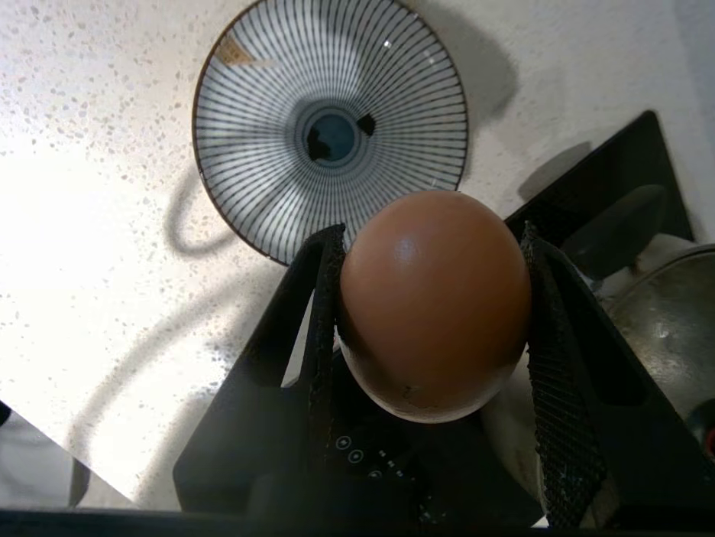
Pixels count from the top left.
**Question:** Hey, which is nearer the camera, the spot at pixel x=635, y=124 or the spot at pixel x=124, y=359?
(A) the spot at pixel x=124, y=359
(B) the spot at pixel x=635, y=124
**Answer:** A

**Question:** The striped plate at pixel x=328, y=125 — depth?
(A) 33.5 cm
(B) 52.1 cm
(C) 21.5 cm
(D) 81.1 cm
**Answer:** A

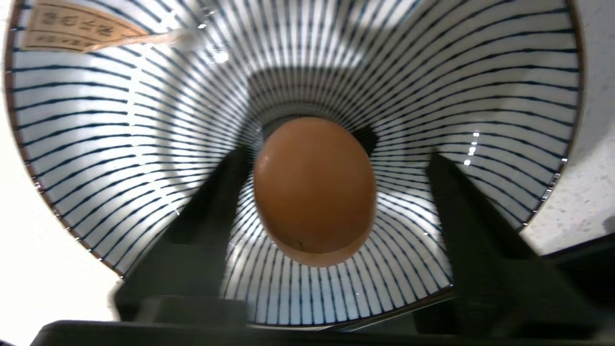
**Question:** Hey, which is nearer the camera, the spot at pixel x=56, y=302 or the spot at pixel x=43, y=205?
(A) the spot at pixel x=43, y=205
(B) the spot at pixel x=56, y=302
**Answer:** A

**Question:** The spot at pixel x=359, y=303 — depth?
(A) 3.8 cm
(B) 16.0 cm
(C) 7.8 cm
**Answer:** B

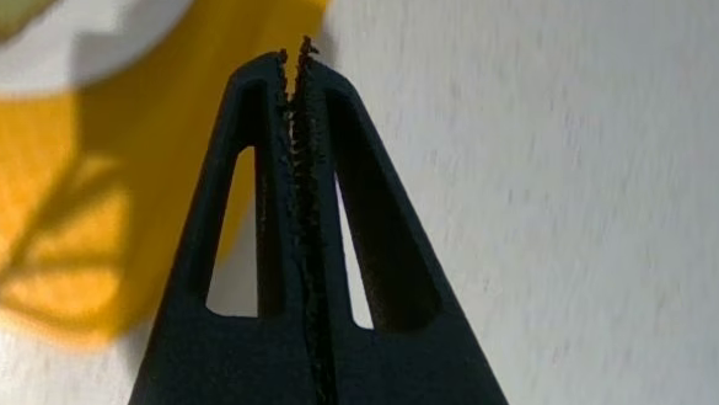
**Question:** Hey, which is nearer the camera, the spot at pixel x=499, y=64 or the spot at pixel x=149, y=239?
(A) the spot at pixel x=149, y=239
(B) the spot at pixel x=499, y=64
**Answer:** A

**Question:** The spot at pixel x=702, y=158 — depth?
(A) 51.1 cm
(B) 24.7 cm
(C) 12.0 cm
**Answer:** A

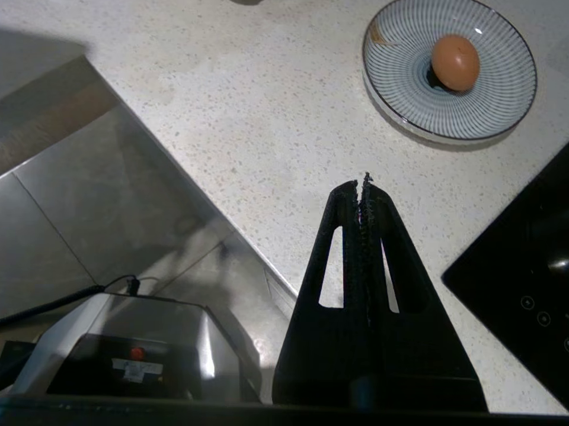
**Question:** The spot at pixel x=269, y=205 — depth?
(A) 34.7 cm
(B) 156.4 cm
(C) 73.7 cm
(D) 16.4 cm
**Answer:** A

